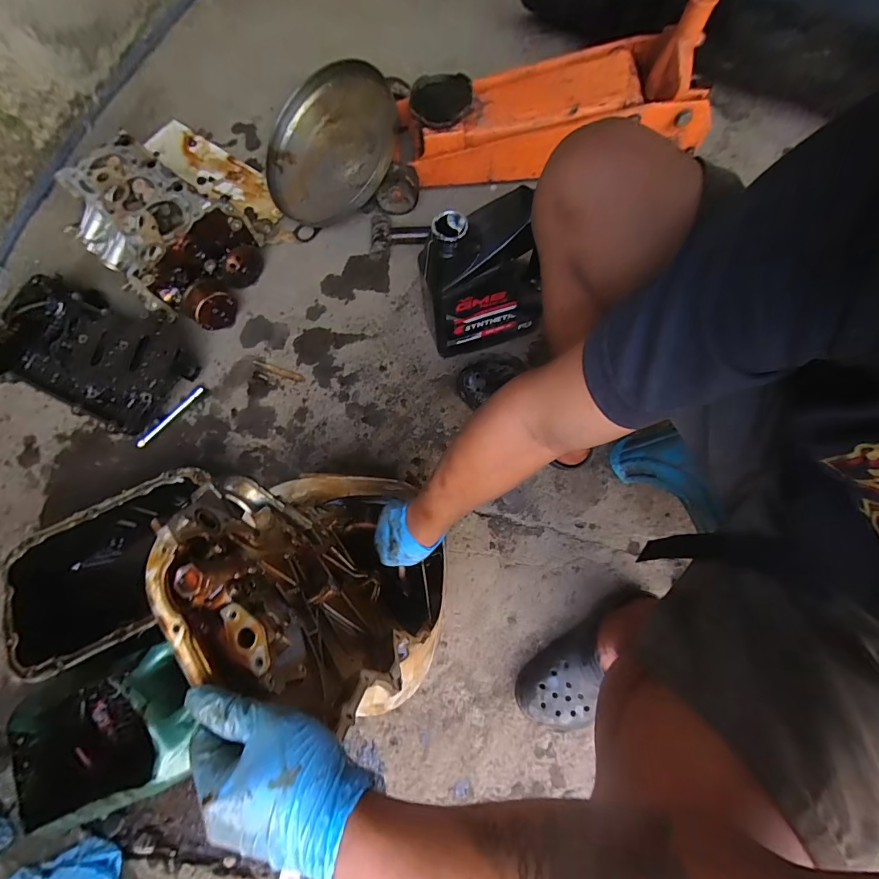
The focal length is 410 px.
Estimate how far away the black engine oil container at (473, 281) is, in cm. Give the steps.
Edges: (530, 187), (441, 356)
Physical span ≈ 31.7 cm
Span in the image = √((530 - 441)² + (356 - 187)²) = 191 px
Depth = focal length · physical span / span in the image = 410 · 31.7 / 191 = 68.0 cm
